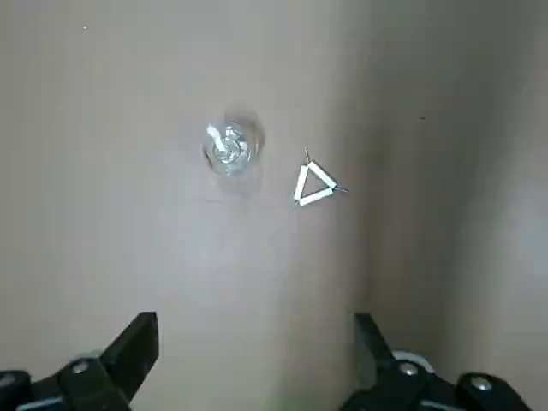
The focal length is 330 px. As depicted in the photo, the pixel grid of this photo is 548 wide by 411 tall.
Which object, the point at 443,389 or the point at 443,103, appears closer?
the point at 443,389

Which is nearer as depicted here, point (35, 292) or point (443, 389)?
point (443, 389)

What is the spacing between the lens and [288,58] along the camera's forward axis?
0.505 metres

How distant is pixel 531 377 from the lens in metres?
0.605

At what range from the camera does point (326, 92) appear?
1.684 feet

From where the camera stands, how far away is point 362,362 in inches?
4.98

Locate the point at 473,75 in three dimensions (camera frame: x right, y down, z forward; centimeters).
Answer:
(30.0, -20.4, 49.9)

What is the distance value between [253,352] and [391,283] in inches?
11.05

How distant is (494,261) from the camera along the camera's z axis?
1.840 ft

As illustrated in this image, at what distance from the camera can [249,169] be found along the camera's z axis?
0.544 m

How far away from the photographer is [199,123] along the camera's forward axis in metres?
0.531

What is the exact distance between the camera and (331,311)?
0.592 meters

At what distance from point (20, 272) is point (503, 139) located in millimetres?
856

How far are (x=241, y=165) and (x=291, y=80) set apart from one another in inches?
6.10

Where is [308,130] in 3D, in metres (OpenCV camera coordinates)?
(0.053, -0.126, 0.527)

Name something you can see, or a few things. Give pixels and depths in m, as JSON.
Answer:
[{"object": "lamp", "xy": [229, 147], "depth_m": 0.536}, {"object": "triangle", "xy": [312, 184], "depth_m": 0.544}]

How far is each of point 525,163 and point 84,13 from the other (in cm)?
72.6

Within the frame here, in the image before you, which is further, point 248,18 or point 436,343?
point 436,343
